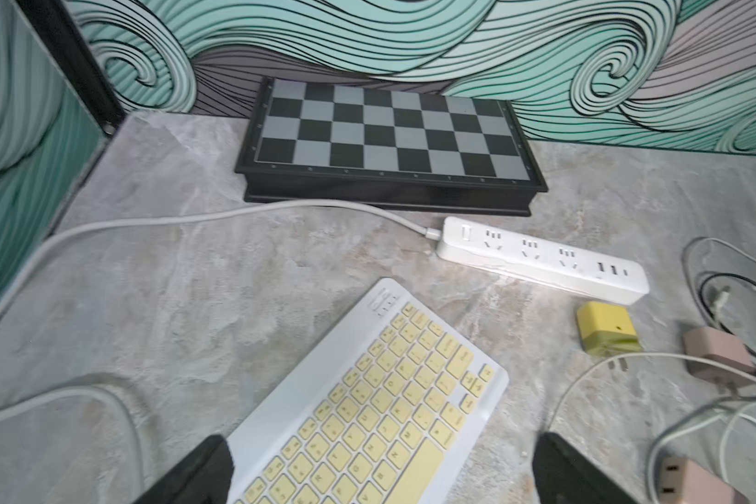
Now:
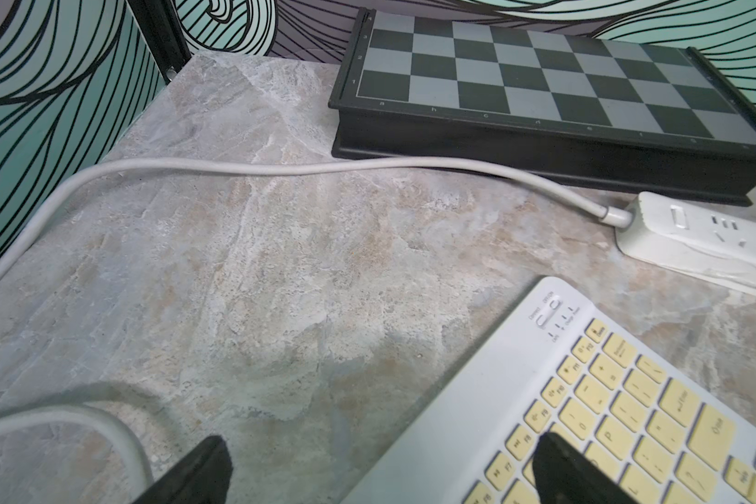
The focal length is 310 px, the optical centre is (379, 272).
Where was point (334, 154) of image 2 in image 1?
[245, 200]
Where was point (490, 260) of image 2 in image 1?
[351, 269]
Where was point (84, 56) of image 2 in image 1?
[35, 132]
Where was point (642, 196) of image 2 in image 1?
[447, 219]
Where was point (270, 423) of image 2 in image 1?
[202, 385]
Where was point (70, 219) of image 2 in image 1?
[47, 267]
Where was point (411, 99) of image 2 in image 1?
[294, 161]
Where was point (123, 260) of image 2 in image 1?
[92, 293]
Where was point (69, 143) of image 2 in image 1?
[31, 204]
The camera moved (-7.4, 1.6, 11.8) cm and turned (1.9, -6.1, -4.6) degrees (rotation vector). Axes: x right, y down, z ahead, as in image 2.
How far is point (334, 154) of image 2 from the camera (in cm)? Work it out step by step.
Same point in image 1: (245, 200)
Lens distortion: small, but non-square pixels can throw off triangulation
Depth ~ 26.5 cm
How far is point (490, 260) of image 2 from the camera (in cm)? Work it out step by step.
Same point in image 1: (351, 269)
Lens distortion: small
With the camera's turn undone = (351, 269) rotated by (-1.9, 6.1, 4.6) degrees = (384, 278)
Parallax in x = 384 - 490 = -106 px
Pixels from centre = 384 - 379 = 5 px
Depth = (focal length * move right - pixels from centre * move ahead) / parallax = (310 * (-7.4) - 5 * 11.8) / (-106) = (-2294 - 59) / (-106) = -2353 / (-106) = 22.2 cm
